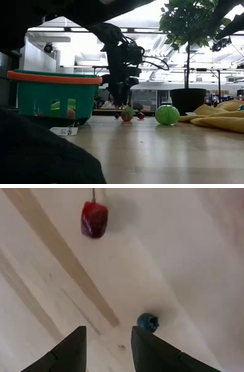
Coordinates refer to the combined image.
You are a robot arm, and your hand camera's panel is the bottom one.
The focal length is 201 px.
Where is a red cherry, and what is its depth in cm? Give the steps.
Position in the image: (94, 219)
Endpoints: (81, 211), (108, 215)
Span in pixels = √((108 − 81)² + (215 − 211)²) = 27 px
True span ≈ 1.7 cm
Distance = focal length × true span / span in pixels = 201 × 1.7 / 27 = 12.7 cm
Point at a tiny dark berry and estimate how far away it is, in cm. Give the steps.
Position in the image: (147, 321)
Endpoints: (138, 317), (158, 326)
Span in pixels = √((158 − 138)² + (326 − 317)²) = 22 px
True span ≈ 1.5 cm
Distance = focal length × true span / span in pixels = 201 × 1.5 / 22 = 13.7 cm
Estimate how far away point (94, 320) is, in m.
0.154
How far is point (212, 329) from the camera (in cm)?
14.6
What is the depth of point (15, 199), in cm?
14.2
